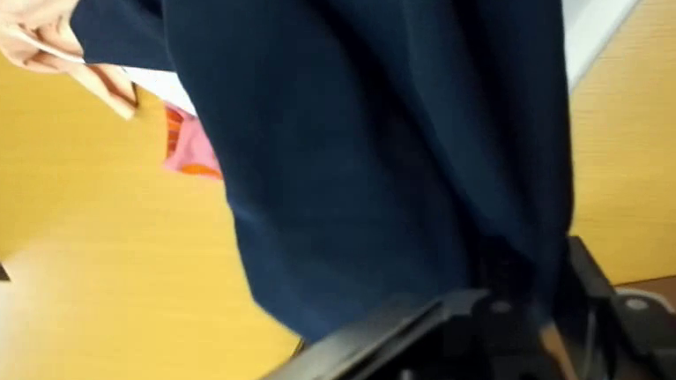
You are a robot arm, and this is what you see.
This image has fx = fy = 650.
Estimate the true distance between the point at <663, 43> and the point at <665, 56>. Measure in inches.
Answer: Straight line: 0.4 in.
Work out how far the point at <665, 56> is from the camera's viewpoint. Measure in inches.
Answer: The camera is 18.6 in from the point at <665, 56>.
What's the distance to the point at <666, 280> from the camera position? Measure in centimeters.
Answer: Approximately 56.5 cm.
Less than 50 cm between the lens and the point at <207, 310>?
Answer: no
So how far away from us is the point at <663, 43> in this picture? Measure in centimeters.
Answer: Estimated at 46.8 cm.
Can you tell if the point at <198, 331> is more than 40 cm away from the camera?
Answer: yes
